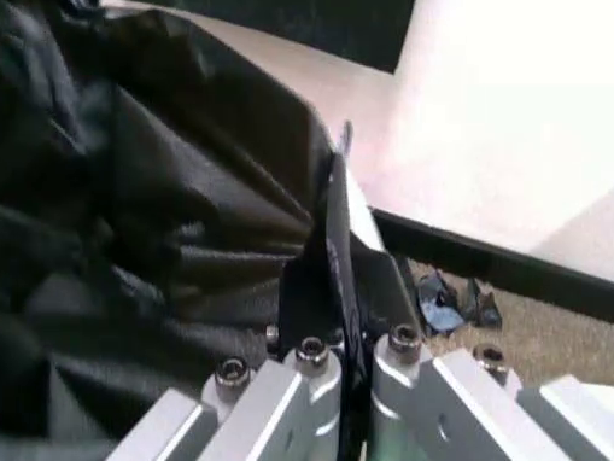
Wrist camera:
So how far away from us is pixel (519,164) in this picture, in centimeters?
43.7 cm or so.

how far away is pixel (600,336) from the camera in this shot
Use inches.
Roughly 22.6 in.

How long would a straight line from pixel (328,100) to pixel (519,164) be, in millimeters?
About 215 mm apart.

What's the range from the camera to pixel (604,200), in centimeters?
Maybe 44.6 cm.

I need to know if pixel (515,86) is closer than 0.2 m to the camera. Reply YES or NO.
NO

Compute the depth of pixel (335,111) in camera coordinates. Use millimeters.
Looks like 444 mm.

